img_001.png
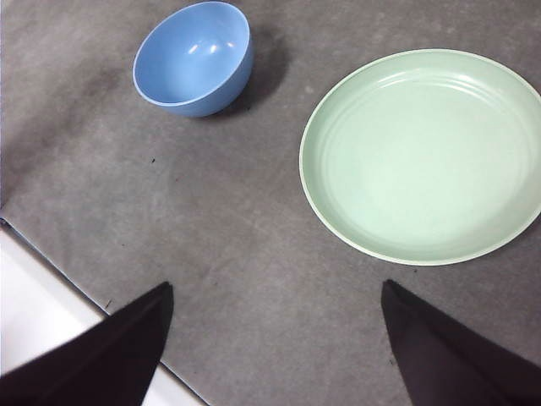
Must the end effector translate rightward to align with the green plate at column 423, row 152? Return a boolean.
true
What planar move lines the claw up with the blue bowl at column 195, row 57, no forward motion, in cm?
9.7 centimetres left, 6.7 centimetres up
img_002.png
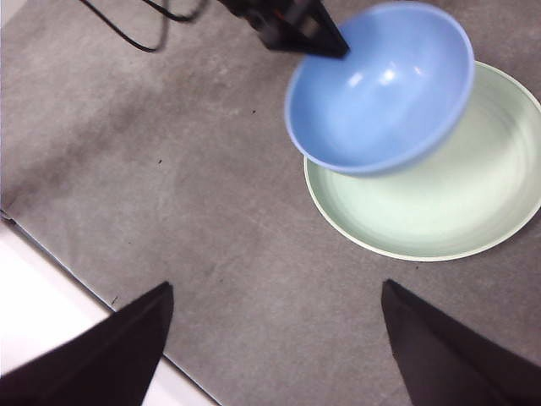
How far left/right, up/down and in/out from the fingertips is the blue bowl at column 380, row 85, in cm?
8.6 centimetres right, 4.8 centimetres up, 22.9 centimetres forward
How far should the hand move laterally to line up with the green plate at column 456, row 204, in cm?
14.9 centimetres right
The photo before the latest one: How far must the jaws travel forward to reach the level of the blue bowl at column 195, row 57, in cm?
38.1 centimetres
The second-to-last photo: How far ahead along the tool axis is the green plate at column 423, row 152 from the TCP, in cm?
22.3 centimetres
